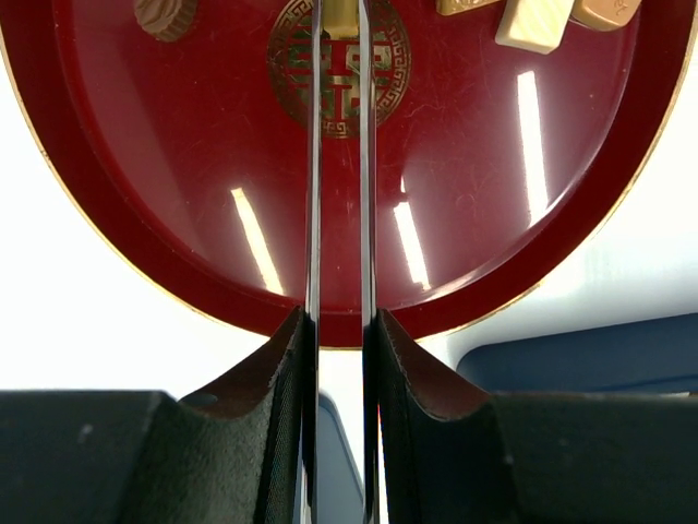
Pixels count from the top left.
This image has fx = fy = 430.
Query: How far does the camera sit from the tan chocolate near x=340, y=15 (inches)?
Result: Approximately 6.2 inches.
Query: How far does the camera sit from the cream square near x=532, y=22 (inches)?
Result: Approximately 7.2 inches.
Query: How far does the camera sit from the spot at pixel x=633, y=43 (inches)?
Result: Approximately 7.7 inches.
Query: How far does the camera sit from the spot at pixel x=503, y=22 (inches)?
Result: Approximately 7.5 inches.
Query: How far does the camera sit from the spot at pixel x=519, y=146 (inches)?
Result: Approximately 8.6 inches.
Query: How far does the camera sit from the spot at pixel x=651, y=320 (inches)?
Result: Approximately 10.1 inches.
